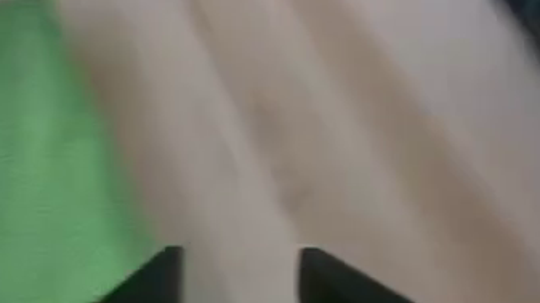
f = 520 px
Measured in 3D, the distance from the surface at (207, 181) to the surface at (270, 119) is 36 mm.
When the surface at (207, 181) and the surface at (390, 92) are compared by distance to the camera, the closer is the surface at (207, 181).
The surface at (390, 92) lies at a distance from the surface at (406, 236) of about 61 mm.
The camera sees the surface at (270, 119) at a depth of 198 mm.
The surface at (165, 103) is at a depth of 191 mm.
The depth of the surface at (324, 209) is 185 mm.
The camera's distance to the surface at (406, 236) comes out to 188 mm.
